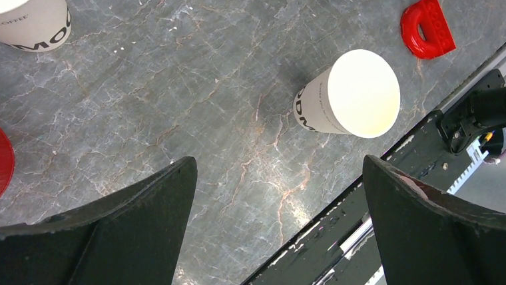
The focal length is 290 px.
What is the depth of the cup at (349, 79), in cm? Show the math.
Actual size ≈ 8.3 cm
Edges: (342, 133), (353, 50)
Size in pixels = √((353 − 342)² + (133 − 50)²) = 84 px
Depth = focal length × actual size ÷ size in pixels = 290 × 8.3 ÷ 84 = 28.7 cm
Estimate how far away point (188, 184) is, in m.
0.14
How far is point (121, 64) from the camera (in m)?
0.30
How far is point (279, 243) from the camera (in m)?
0.35
